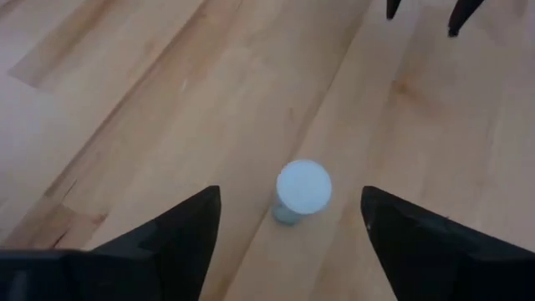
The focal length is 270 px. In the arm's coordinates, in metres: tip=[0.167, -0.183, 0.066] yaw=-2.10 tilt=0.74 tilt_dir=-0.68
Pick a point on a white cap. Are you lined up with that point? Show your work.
White cap: pixel (303, 179)
Where the gripper would land if lowered vertically: (267, 226)
Gap right in the image ≈ 0.011 m
Gap up in the image ≈ 0.017 m
Image right, in the arm's axes = (cos(yaw), sin(yaw)) = (cos(-2.10), sin(-2.10)) = (-0.505, -0.863)
Image up, in the arm's axes = (-sin(yaw), cos(yaw)) = (0.863, -0.505)
Move = gap right · image right + gap up · image up = 0.011 · (-0.505, -0.863) + 0.017 · (0.863, -0.505) = (0.009, -0.018) m
Target = tip + move = (0.167, -0.183) + (0.009, -0.018) = (0.176, -0.201) m
Length of the move = √(0.009² + (-0.018)²) = 0.02012 m
Lined up (within 0.02 m)? 0.02012 ≥ 0.02, so no
